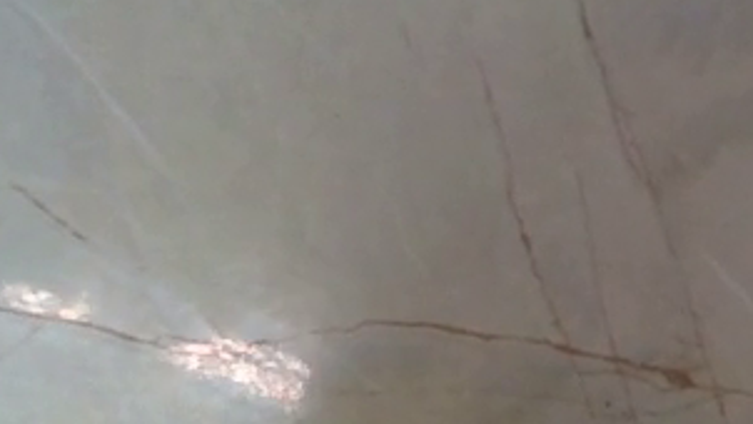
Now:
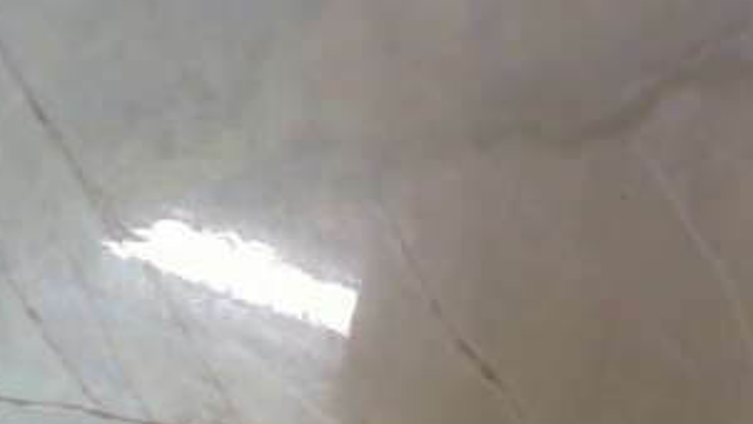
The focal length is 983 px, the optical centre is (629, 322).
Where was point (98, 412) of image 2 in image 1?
[563, 347]
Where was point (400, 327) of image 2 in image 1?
out of view
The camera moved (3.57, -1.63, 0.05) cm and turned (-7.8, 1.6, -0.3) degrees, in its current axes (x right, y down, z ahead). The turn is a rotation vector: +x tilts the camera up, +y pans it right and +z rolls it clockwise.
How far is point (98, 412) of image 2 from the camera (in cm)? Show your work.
Match in image 1: (563, 347)
Lens distortion: small
With the camera's turn undone = (563, 347) rotated by (7.8, -1.6, 0.3) degrees = (535, 212)
Parallax in x = 535 - 98 = 437 px
Pixels from centre = 535 - 629 = -94 px
Depth = (focal length * move right - pixels from centre * move ahead) / parallax = (983 * 3.57 - (-94) * 0.05) / 437 = (3509.31 - (-4.7)) / 437 = 3514.01 / 437 = 8.0 cm
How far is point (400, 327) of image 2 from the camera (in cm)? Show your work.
Match in image 1: out of view, so can't triangulate
Estimated depth ~ 7.5 cm
